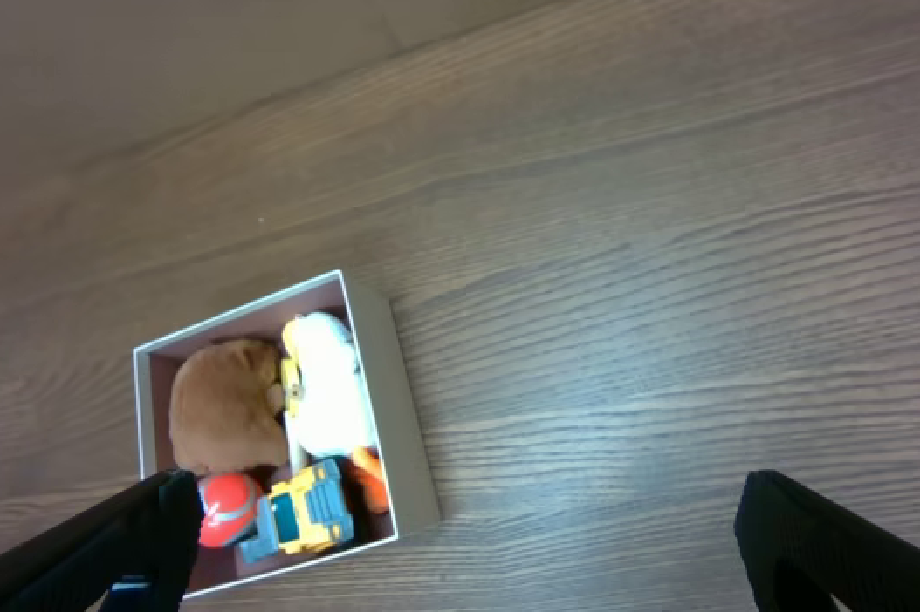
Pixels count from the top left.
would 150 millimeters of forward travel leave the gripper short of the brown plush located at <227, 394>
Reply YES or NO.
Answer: YES
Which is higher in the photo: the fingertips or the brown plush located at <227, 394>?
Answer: The brown plush located at <227, 394> is higher in the photo.
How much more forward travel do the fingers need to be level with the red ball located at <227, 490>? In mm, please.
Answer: 253 millimeters forward.
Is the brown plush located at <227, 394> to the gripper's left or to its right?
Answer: Confirmed: left.
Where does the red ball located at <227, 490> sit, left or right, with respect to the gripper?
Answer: Hmm, left.
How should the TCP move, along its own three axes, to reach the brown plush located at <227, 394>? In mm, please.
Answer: You'd move 181 millimeters left, 178 millimeters down and 290 millimeters forward.
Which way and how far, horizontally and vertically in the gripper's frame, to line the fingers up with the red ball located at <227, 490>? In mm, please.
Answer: The alignment correction needed for the red ball located at <227, 490> in the end effector's frame is 178 millimeters left and 239 millimeters down.
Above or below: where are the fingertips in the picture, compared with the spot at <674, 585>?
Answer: In the picture, the fingertips are above the spot at <674, 585>.
